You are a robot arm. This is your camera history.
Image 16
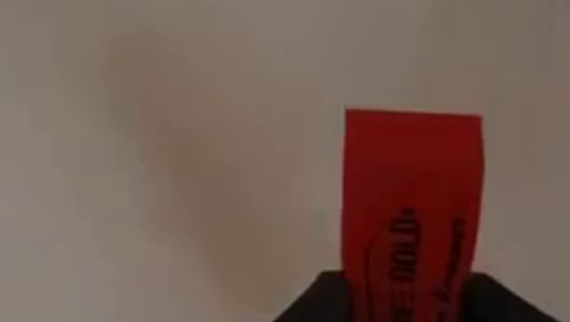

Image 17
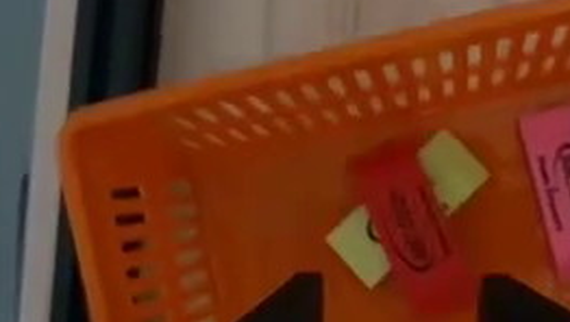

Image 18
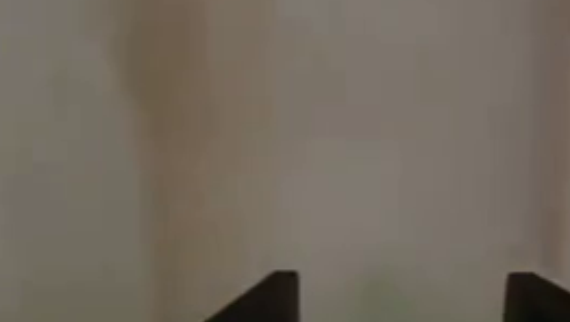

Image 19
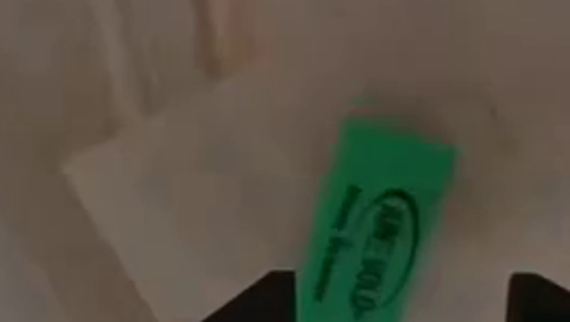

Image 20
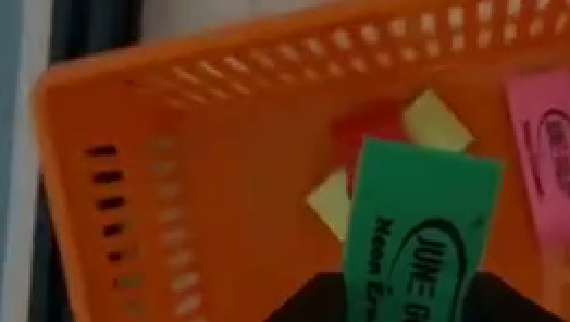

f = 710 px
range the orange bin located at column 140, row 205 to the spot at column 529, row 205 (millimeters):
111
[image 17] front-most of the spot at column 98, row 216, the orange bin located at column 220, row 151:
spot at column 98, row 216
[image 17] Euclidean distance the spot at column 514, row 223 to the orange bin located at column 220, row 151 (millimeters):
90
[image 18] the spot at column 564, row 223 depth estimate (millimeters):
233
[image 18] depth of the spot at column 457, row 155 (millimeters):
226
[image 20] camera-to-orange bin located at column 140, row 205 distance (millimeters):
202
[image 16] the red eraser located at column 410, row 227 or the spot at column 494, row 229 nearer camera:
red eraser located at column 410, row 227
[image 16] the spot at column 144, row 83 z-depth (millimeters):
189
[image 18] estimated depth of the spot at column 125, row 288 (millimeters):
229
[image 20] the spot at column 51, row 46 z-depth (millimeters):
213
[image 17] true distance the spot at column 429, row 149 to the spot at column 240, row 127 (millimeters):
54
